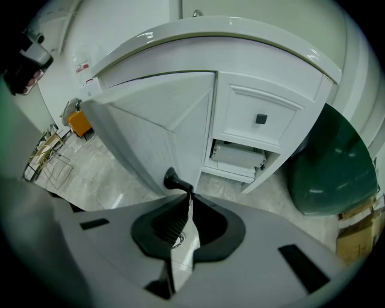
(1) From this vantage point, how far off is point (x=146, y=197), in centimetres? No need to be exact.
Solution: 59 cm or so.
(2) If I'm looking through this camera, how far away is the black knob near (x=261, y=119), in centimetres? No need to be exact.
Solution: 21 cm or so.
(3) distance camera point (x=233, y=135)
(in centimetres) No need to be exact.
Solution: Approximately 30 cm.
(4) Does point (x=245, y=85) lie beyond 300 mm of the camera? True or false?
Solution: False
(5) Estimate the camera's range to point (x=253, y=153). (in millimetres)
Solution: That's 362 mm.
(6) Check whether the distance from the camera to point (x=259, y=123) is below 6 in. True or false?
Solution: False
